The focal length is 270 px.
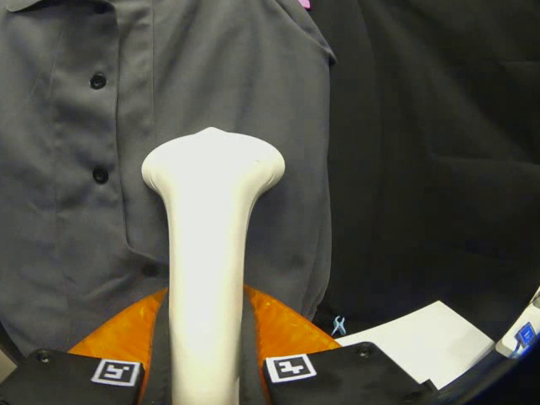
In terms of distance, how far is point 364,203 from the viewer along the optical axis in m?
1.045

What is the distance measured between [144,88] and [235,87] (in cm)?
8.3

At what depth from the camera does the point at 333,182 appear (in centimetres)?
98.8

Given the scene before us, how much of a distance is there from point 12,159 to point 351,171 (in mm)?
997

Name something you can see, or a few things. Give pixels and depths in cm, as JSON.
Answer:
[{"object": "grey button-front shirt", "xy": [62, 140], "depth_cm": 18.7}, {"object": "white garment steamer", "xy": [209, 242], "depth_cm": 12.6}]

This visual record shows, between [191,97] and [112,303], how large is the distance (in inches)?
9.47

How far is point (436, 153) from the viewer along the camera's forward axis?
853mm

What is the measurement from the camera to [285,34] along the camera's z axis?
0.220 meters

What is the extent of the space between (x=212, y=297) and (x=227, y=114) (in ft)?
0.592

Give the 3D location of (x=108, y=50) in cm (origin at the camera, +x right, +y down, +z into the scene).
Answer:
(-14.0, -16.0, 18.2)

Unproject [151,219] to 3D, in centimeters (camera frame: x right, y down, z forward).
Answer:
(-10.0, 1.8, 21.9)

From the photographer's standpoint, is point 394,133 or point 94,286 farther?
point 394,133

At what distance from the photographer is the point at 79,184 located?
19.7 cm

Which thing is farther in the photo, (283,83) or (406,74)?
(406,74)

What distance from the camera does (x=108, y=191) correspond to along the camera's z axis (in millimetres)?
204

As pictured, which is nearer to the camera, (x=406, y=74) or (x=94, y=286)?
(x=94, y=286)

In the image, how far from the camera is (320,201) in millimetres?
241

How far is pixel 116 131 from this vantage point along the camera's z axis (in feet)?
0.654
